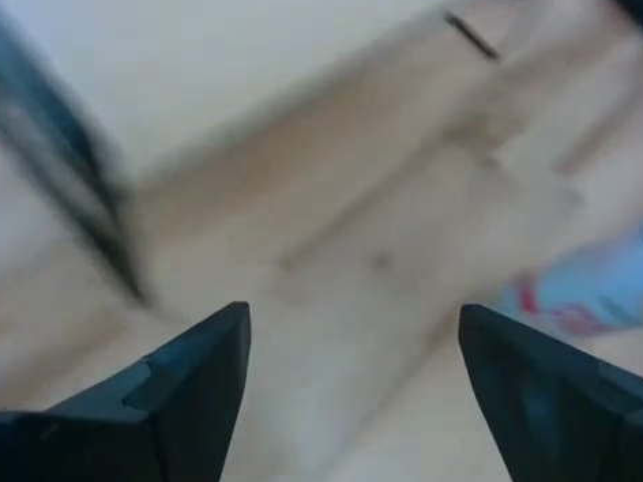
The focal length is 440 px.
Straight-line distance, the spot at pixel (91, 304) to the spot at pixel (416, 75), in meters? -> roughly 0.331 m
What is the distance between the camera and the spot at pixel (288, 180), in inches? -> roughly 13.3 in
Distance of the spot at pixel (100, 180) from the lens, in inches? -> roughly 5.1 in
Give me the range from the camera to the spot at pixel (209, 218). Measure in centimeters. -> roughly 31.0 cm
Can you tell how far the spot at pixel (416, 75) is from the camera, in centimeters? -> roughly 41.1 cm
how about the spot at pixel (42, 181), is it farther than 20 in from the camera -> no
